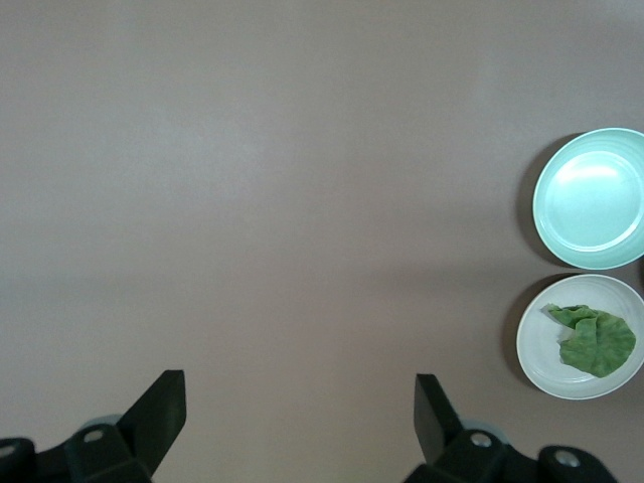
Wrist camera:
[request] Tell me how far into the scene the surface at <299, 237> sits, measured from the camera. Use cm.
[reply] Around 58.5 centimeters.
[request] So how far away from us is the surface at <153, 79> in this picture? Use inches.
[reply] Around 21.7 inches.
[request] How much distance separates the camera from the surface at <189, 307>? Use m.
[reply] Around 0.604 meters.
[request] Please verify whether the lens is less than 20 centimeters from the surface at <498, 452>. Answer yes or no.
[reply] Yes.
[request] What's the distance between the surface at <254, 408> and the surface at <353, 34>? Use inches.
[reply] Around 23.0 inches.
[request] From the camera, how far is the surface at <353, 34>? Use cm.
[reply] Around 53.7 centimeters.
